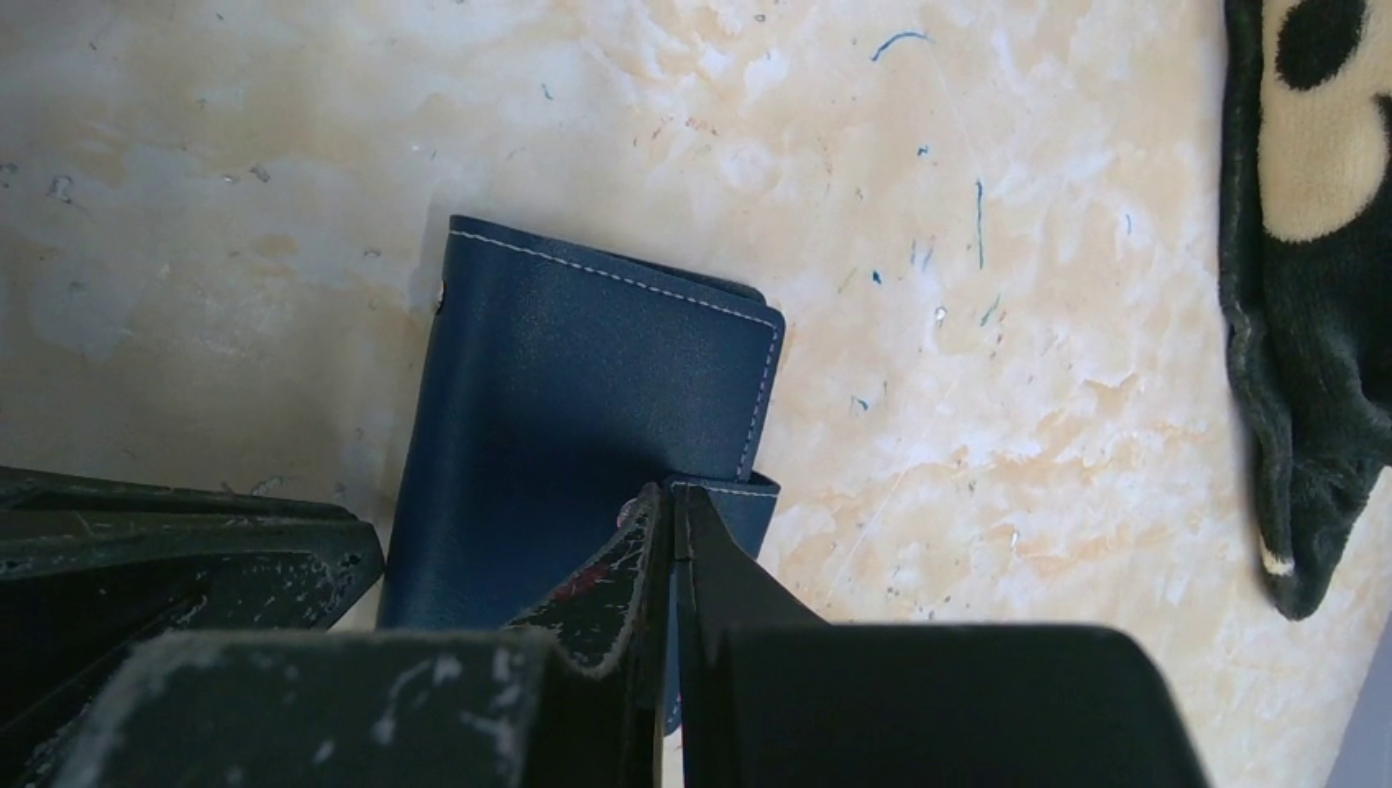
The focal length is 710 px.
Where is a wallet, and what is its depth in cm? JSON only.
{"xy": [596, 376], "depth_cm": 14.8}
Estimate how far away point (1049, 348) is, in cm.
22.4
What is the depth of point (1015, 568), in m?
0.236
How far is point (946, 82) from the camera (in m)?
0.187
